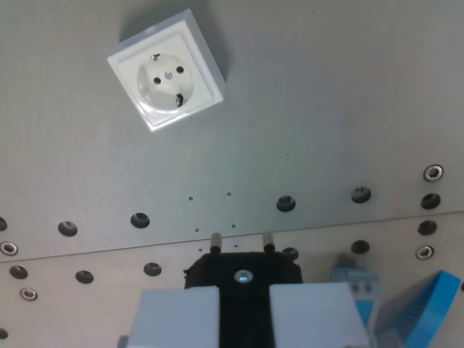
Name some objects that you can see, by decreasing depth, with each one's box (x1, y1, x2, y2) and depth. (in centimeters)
blue plastic part: [389, 270, 461, 348]; 45.6 cm
blue plastic part: [355, 300, 373, 326]; 42.4 cm
white power socket: [108, 9, 225, 131]; 31.8 cm

